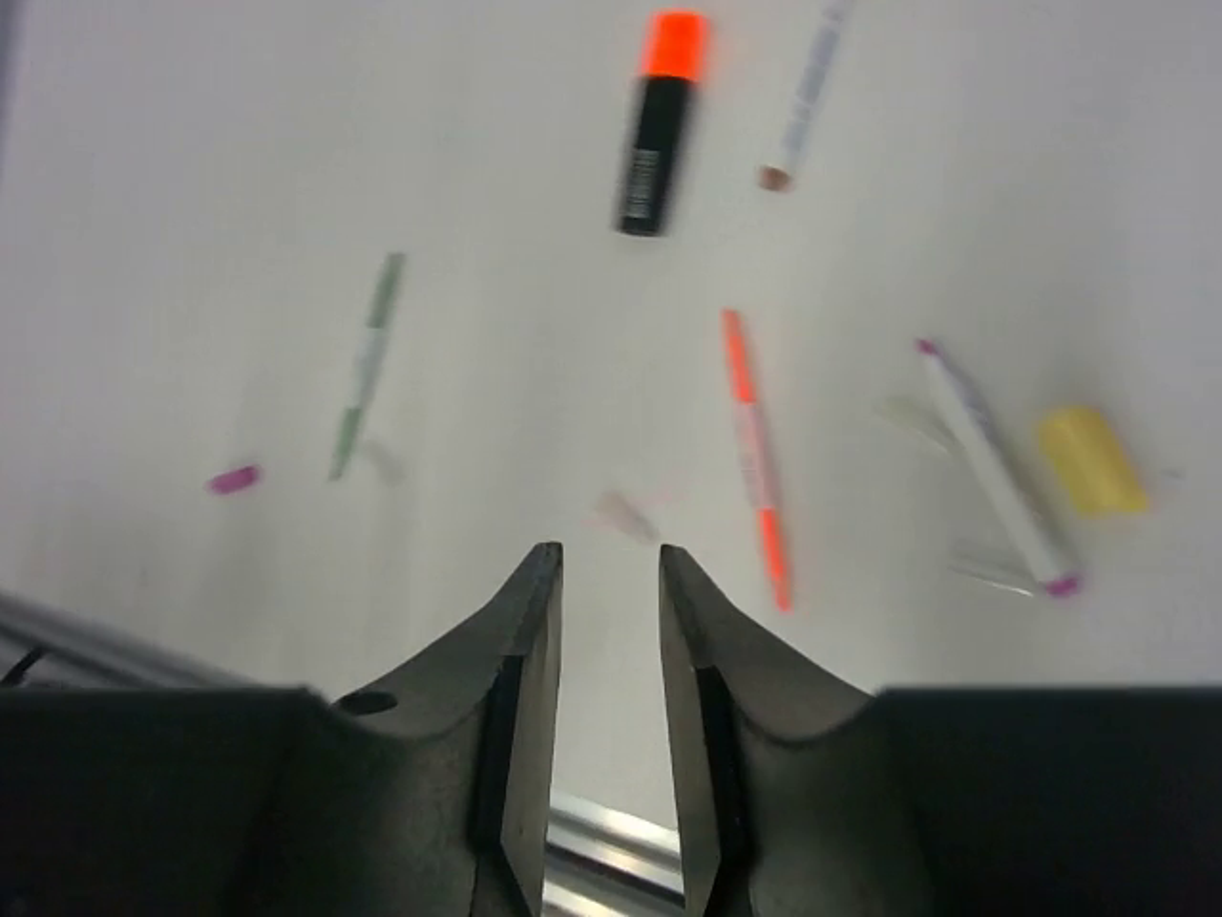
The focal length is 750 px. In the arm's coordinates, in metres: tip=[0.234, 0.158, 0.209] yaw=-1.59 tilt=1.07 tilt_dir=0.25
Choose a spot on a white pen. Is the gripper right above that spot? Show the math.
White pen: at (957, 402)
Going straight down, the gripper lands at: (818, 563)
Gap right in the picture ≈ 0.060 m
Gap up in the picture ≈ 0.063 m
Picture right, in the arm's axes = (cos(yaw), sin(yaw)) = (cos(-1.59), sin(-1.59)) = (-0.019, -1.000)
Picture up, in the arm's axes = (-sin(yaw), cos(yaw)) = (1.000, -0.019)
Move = gap right × picture right + gap up × picture up = 0.060 × (-0.019, -1.000) + 0.063 × (1.000, -0.019) = (0.062, -0.061) m
Target = tip + move = (0.234, 0.158) + (0.062, -0.061) = (0.296, 0.097) m
Distance to move = √(0.062² + (-0.061)²) = 0.087 m
Lined up (within 0.02 m)? 0.087 ≥ 0.02, so no
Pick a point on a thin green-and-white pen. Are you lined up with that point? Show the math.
Thin green-and-white pen: at (367, 371)
Going straight down, the gripper lands at: (818, 563)
Gap right in the picture ≈ -0.252 m
Gap up in the picture ≈ 0.114 m
Picture right, in the arm's axes = (cos(yaw), sin(yaw)) = (cos(-1.59), sin(-1.59)) = (-0.019, -1.000)
Picture up, in the arm's axes = (-sin(yaw), cos(yaw)) = (1.000, -0.019)
Move = gap right × picture right + gap up × picture up = -0.252 × (-0.019, -1.000) + 0.114 × (1.000, -0.019) = (0.119, 0.250) m
Target = tip + move = (0.234, 0.158) + (0.119, 0.250) = (0.353, 0.408) m
Distance to move = √(0.119² + 0.250²) = 0.277 m
Lined up (within 0.02 m)? 0.277 ≥ 0.02, so no
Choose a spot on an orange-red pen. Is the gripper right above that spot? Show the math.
Orange-red pen: at (753, 444)
Going straight down, the gripper lands at: (818, 563)
Gap right in the picture ≈ -0.025 m
Gap up in the picture ≈ 0.053 m
Picture right, in the arm's axes = (cos(yaw), sin(yaw)) = (cos(-1.59), sin(-1.59)) = (-0.019, -1.000)
Picture up, in the arm's axes = (-sin(yaw), cos(yaw)) = (1.000, -0.019)
Move = gap right × picture right + gap up × picture up = -0.025 × (-0.019, -1.000) + 0.053 × (1.000, -0.019) = (0.053, 0.024) m
Target = tip + move = (0.234, 0.158) + (0.053, 0.024) = (0.287, 0.182) m
Distance to move = √(0.053² + 0.024²) = 0.058 m
Lined up (within 0.02 m)? 0.058 ≥ 0.02, so no
